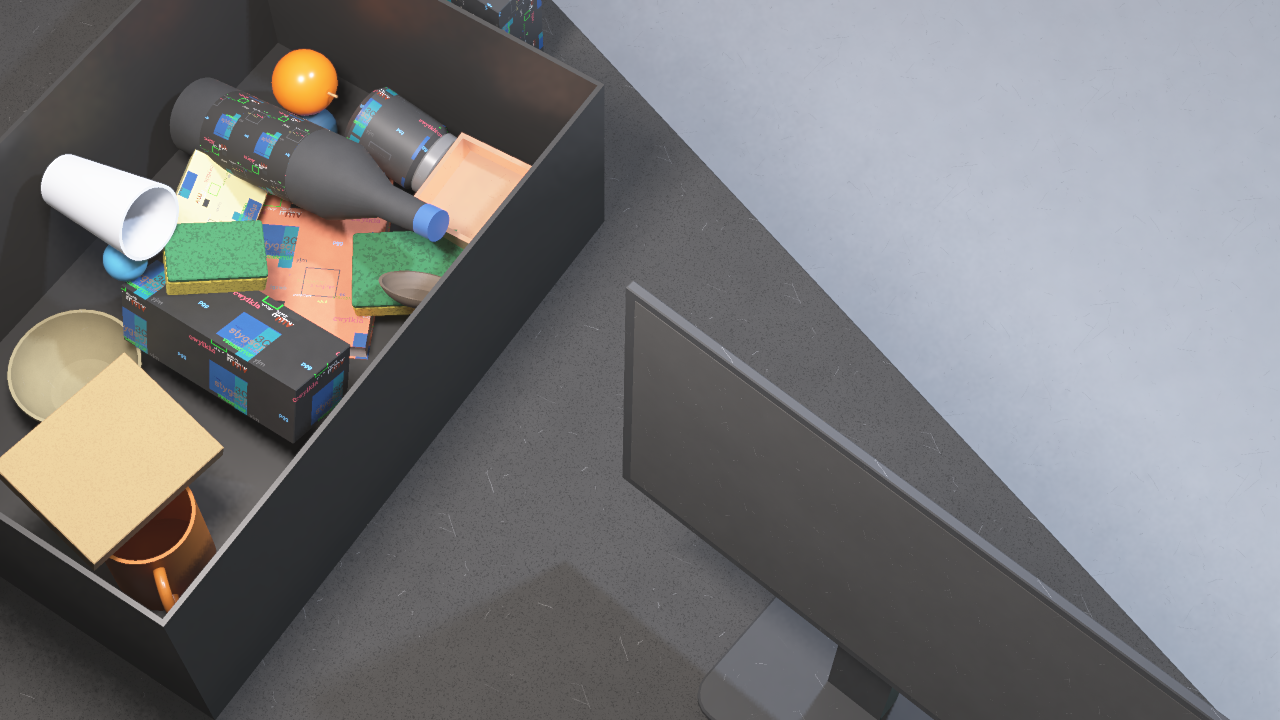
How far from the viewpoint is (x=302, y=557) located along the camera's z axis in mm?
1639

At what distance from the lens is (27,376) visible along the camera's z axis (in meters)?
1.775

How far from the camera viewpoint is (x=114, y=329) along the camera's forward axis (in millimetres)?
1788

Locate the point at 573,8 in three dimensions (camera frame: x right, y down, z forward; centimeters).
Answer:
(-10.8, -57.0, 316.8)

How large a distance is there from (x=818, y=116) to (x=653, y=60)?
0.920ft

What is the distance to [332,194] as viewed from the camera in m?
1.757

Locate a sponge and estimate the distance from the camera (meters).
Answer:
[215,258], 1.711 meters

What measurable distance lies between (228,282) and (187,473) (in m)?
0.189

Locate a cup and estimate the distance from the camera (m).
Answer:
[112,204], 1.652 m

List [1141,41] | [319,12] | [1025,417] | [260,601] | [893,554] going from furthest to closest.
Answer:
[1141,41], [1025,417], [319,12], [260,601], [893,554]

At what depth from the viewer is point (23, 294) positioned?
71.40 inches

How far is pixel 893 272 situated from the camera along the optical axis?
9.635 ft

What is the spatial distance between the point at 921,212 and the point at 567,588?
4.700ft

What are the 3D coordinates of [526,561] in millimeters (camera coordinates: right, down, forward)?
(-100, 178, 1726)

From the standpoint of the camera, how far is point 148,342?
1.745 meters

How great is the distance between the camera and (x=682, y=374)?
1.397m

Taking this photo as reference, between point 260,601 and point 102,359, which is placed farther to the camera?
point 102,359

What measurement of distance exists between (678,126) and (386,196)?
136.0 cm

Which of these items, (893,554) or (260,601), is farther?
(260,601)
